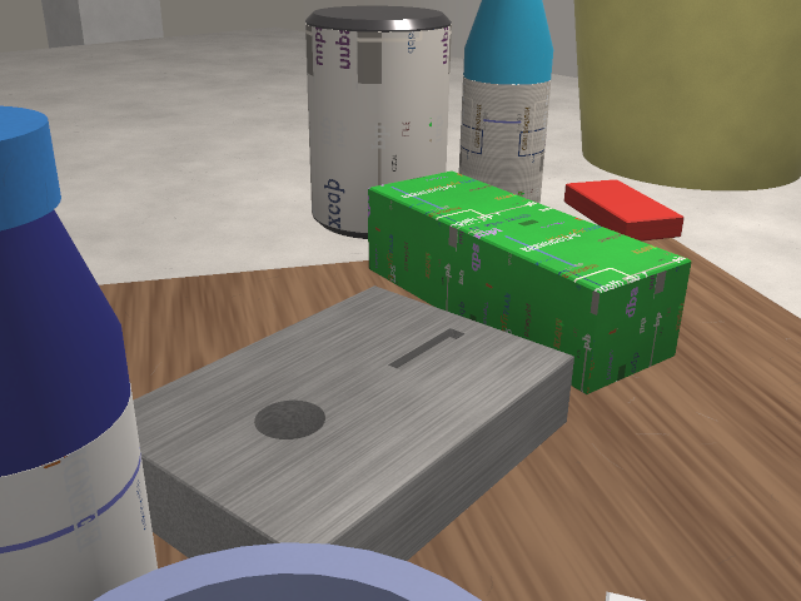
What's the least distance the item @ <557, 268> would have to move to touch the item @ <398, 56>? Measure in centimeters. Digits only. 2.2
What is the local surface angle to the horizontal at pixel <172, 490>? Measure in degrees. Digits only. 90
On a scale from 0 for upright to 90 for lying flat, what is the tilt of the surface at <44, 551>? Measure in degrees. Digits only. 0
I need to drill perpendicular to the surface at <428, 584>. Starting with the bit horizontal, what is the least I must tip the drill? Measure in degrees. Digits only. 90
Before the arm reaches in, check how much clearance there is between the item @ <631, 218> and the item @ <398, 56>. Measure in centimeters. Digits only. 7.7
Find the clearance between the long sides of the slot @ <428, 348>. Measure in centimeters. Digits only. 0.6
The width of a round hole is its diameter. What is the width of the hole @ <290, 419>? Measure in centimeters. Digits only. 2.0
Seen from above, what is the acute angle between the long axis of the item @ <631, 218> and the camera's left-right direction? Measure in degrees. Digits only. 73
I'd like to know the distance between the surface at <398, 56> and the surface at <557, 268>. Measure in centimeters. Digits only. 15.4
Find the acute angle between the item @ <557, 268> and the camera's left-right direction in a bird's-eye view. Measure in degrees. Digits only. 54
